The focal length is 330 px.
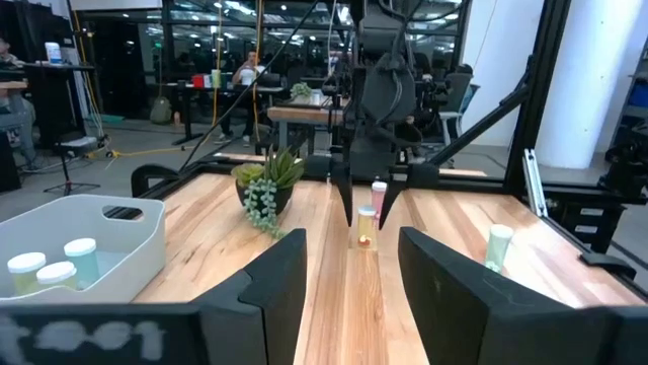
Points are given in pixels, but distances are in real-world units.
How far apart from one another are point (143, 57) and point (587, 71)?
4919 mm

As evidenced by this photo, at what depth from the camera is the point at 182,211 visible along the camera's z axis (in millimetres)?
579

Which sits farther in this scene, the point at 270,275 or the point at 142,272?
the point at 142,272

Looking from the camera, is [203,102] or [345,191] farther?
[203,102]

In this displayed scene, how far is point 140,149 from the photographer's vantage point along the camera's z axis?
3.550 m

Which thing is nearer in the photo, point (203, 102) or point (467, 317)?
point (467, 317)

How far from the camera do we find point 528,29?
137.28 inches

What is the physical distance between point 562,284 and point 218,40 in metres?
4.242

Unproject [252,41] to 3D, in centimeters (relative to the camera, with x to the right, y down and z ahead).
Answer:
(-88.6, -173.3, 391.1)

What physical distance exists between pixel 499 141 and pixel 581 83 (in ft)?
3.388

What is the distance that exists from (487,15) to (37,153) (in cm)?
486.2

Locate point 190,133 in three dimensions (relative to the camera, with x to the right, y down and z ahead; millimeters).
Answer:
(-1719, -665, 4140)

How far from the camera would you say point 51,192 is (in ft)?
8.398

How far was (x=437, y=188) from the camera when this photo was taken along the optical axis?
75.7 centimetres

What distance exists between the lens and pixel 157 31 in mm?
3857

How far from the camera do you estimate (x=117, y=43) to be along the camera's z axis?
12.699ft

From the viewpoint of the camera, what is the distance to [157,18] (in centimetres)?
381.7

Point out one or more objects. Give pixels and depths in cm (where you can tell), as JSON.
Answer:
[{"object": "pink bottle", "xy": [379, 198]}, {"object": "yellowish pill bottle", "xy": [366, 228], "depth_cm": 48.5}]
